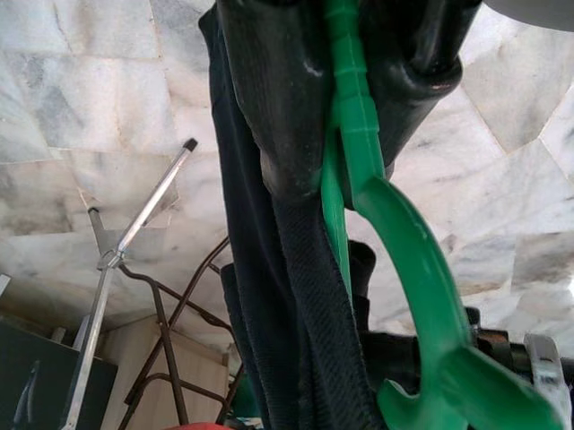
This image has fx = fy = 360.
Is it the green bar at (359,151) or pixel (12,95) that's closer to the camera?
=> the green bar at (359,151)
Given pixel (569,172) and pixel (450,377), return the one farther from the camera.
=> pixel (569,172)
Which one is more in the foreground, pixel (456,244) or pixel (90,110)?
=> pixel (90,110)
Would you say pixel (511,237) lies more than 75 centimetres from where the camera is? Return a boolean.
=> true
How far does pixel (495,151) lie from the point of view of this shot in centimeters?
=> ~102 centimetres
Can you measure pixel (90,110) to the green bar at (359,151) in centimeters?
=> ~101 centimetres
Estimate the distance that separates pixel (511,237) and pixel (495,151). In centimeters, please.
=> ~45 centimetres
